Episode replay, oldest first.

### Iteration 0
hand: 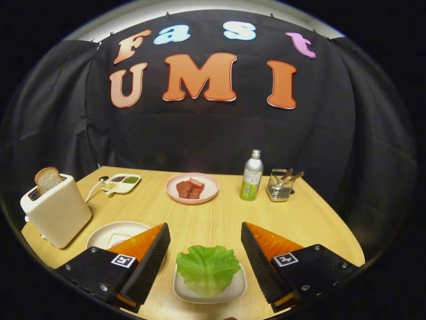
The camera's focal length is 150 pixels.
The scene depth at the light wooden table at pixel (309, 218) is 355 mm.
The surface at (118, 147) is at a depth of 828 mm.

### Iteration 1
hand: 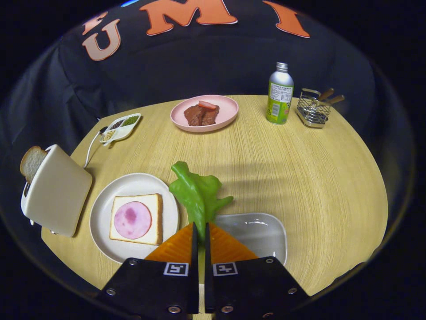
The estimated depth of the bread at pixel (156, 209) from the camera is 216 mm.
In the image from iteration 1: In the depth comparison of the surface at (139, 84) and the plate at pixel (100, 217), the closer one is the plate at pixel (100, 217).
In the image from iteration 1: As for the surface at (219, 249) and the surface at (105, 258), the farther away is the surface at (105, 258).
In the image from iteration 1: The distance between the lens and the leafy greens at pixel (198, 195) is 150 mm.
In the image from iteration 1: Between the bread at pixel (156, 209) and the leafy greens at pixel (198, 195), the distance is 114 mm.
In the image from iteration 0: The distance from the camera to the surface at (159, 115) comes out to 702 mm.
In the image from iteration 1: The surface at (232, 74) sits 492 mm from the camera.
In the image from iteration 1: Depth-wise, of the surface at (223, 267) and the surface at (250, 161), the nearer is the surface at (223, 267).
